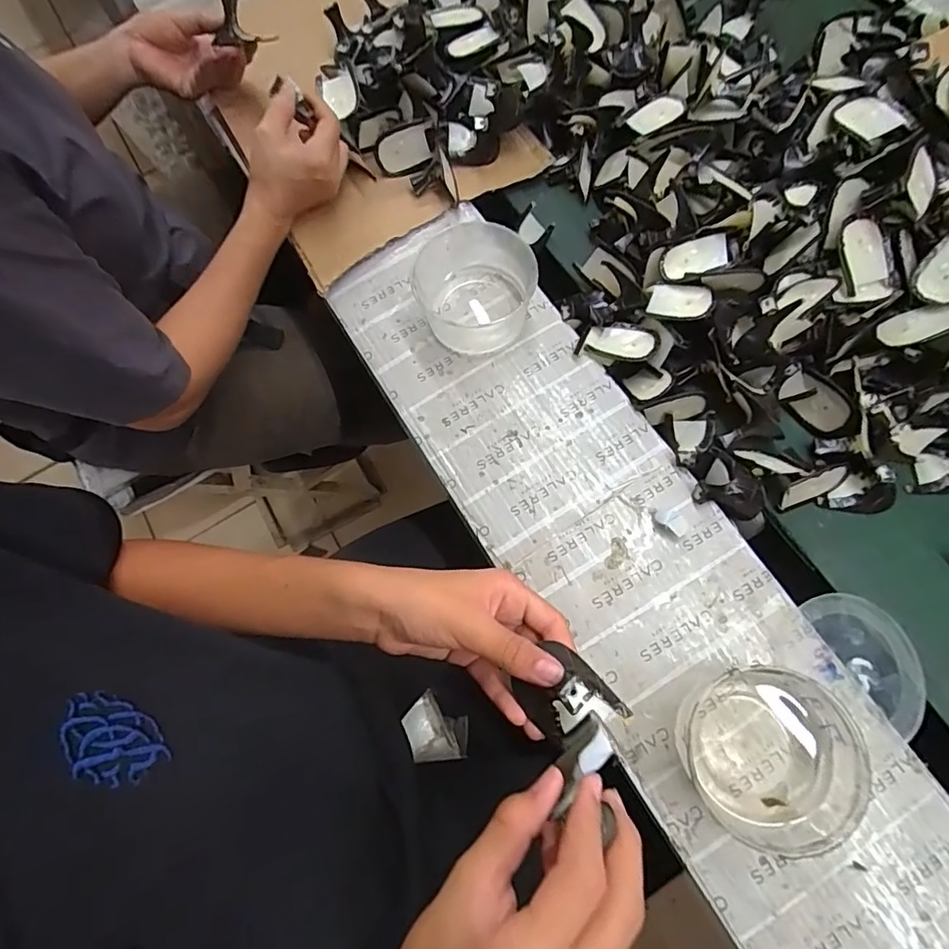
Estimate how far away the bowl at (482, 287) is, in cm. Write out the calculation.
Edge pixels: (474, 219), (474, 356)
True size: about 13.6 cm
Apparent size = 356 - 219 = 137 px
Focal length: about 540 px
Depth = focal length * true size / apparent size = 540 * 13.6 / 137 = 53.6 cm
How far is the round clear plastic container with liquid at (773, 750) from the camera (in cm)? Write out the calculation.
Edge pixels: (679, 759), (869, 759)
True size: about 14.0 cm
Apparent size = 869 - 679 = 190 px
Depth = focal length * true size / apparent size = 540 * 14.0 / 190 = 39.8 cm
